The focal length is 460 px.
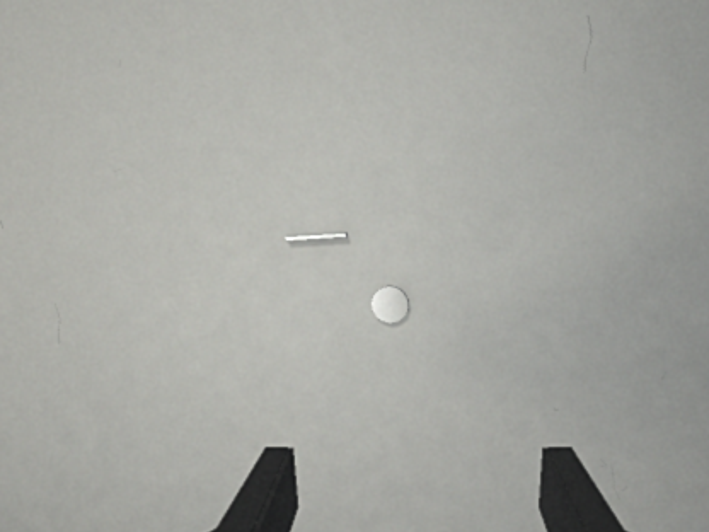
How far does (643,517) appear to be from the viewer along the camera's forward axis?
233 millimetres

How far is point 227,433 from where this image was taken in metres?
0.290

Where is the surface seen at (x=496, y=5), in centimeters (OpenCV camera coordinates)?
(7.1, -12.7, 21.9)

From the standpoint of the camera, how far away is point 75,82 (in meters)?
0.282

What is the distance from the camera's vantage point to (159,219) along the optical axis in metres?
0.281

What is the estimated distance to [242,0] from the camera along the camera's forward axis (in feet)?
0.822

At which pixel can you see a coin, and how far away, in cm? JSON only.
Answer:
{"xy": [389, 304], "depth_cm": 25.1}

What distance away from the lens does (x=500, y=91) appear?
22.3cm

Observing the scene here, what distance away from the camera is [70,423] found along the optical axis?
31.8cm

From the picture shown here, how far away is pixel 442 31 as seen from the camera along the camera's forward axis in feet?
0.744

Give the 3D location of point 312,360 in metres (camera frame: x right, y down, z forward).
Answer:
(-0.022, 0.055, 0.269)

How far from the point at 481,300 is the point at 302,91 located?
147mm
